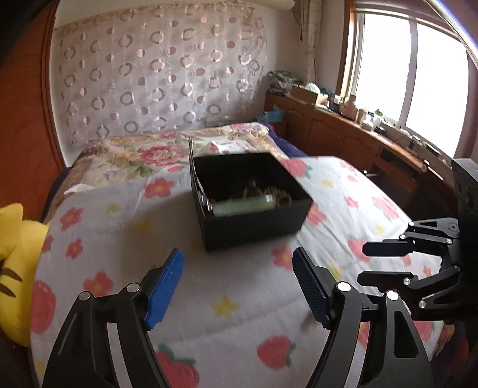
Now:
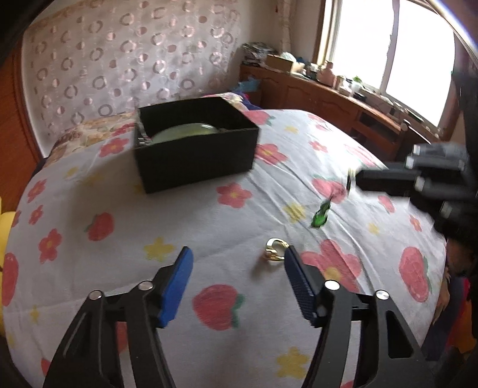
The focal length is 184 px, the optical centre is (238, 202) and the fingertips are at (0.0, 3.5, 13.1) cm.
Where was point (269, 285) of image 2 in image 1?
[314, 335]
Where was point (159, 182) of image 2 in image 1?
[220, 243]
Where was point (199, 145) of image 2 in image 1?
[264, 217]
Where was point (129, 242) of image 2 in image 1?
[195, 299]
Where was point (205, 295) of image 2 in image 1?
[265, 344]
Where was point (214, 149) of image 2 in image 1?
[275, 219]
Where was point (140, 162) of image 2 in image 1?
[206, 228]
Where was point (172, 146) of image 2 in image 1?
[241, 218]
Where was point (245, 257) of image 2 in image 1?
[296, 313]
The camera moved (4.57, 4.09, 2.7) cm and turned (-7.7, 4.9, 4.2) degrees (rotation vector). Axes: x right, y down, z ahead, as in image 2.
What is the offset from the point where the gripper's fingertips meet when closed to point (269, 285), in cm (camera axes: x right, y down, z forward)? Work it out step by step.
In image 1: (314, 335)
Lens distortion: too large to triangulate
Depth by eye ≈ 12.8 cm
Right of the camera ≈ 2.4 cm
Down from the camera ≈ 6.2 cm
Offset = (right, down, depth) - fingertips = (2.4, 6.2, 12.8) - (0.0, 3.5, 13.1) = (2.4, 2.7, -0.3) cm
Would the fingertips close on that exact spot? no
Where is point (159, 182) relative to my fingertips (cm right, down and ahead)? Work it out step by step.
In image 1: (220, 243)
Lens distortion: too large to triangulate
Depth by eye ≈ 17.3 cm
Right of the camera ≈ -7.9 cm
Down from the camera ≈ -2.1 cm
Offset = (right, down, depth) - fingertips = (-7.9, -2.1, 17.3) - (0.0, 3.5, 13.1) = (-7.9, -5.6, 4.2) cm
Would the fingertips close on that exact spot? no
